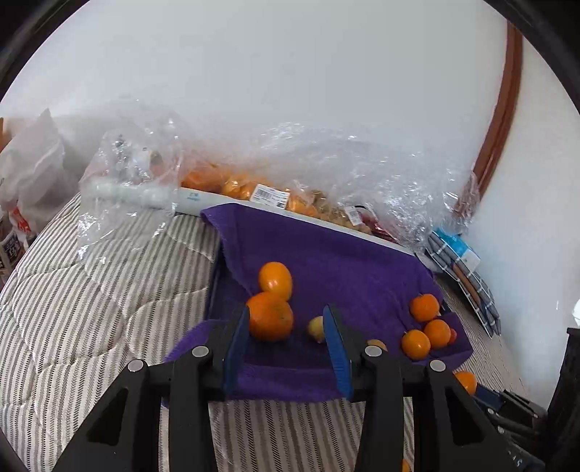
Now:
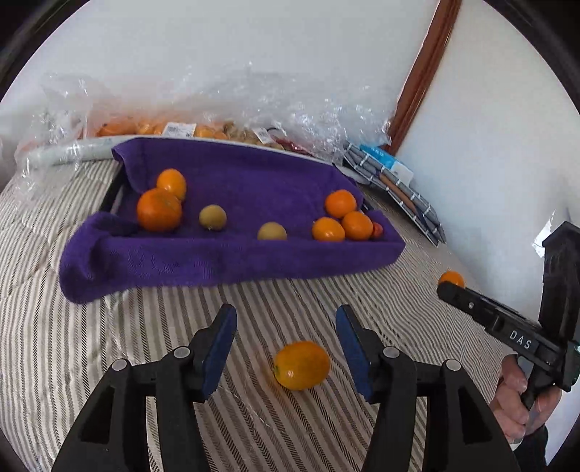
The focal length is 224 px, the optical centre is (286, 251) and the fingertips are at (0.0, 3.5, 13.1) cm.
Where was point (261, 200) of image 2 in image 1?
[357, 301]
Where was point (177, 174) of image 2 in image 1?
[283, 269]
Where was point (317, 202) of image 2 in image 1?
[403, 303]
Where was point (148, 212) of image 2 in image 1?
[261, 322]
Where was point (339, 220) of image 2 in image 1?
[423, 326]
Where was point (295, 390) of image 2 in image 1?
out of view
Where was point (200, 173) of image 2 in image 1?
[296, 259]
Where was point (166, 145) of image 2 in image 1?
[262, 219]
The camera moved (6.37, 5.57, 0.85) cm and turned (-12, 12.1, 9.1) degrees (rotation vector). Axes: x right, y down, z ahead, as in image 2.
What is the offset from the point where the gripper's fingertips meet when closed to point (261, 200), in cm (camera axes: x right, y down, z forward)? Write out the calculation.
In image 1: (357, 301)
Lens distortion: too large to triangulate
Depth by eye ≈ 26.3 cm
Right of the camera ≈ -3.1 cm
Down from the camera ≈ -6.2 cm
Offset = (right, down, depth) - fingertips = (-3.1, -6.2, 26.3) - (0.0, 3.5, 13.1) = (-3.1, -9.7, 13.2) cm
Is that point where the fingertips would close? no
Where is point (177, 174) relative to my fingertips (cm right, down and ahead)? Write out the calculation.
In image 1: (283, 269)
Lens distortion: too large to triangulate
Depth by eye ≈ 19.6 cm
Right of the camera ≈ -11.0 cm
Down from the camera ≈ -7.7 cm
Offset = (right, down, depth) - fingertips = (-11.0, -7.7, 19.6) - (0.0, 3.5, 13.1) = (-11.0, -11.2, 6.5) cm
Is that point where the fingertips would close? no
